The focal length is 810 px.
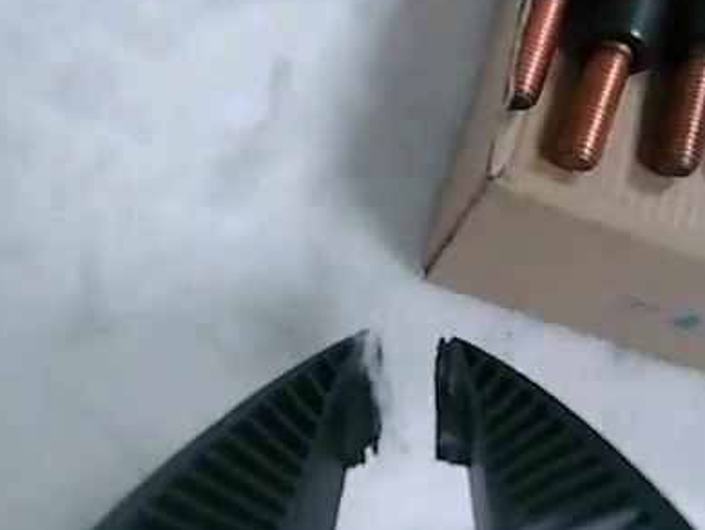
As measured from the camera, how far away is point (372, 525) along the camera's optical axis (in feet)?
0.58

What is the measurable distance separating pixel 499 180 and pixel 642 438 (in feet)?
0.29

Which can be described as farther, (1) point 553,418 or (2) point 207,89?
(2) point 207,89

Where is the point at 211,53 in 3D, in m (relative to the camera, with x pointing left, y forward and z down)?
(0.034, 0.205, -0.052)

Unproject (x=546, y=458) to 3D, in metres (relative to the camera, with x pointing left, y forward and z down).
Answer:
(-0.025, 0.104, 0.025)

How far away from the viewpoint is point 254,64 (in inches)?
8.06

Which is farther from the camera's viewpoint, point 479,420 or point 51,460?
point 51,460

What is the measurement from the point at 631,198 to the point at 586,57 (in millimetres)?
40

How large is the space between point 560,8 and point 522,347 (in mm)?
89

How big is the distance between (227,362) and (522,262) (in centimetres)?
6.8

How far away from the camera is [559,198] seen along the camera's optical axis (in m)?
0.14

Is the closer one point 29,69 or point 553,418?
point 553,418

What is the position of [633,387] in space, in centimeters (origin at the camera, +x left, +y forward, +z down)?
(-6.7, 19.1, 3.0)

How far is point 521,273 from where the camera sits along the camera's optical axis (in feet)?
0.56

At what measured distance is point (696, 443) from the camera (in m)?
0.19

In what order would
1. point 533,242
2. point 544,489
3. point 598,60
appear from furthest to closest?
point 598,60
point 533,242
point 544,489

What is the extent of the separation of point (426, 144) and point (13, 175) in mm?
95

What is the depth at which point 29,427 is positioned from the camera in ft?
0.59

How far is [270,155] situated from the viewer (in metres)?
0.20

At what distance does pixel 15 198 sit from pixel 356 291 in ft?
0.26

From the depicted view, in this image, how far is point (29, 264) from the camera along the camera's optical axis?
18.8 centimetres

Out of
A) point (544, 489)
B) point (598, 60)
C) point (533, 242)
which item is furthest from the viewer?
point (598, 60)

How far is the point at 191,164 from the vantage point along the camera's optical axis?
0.20 meters
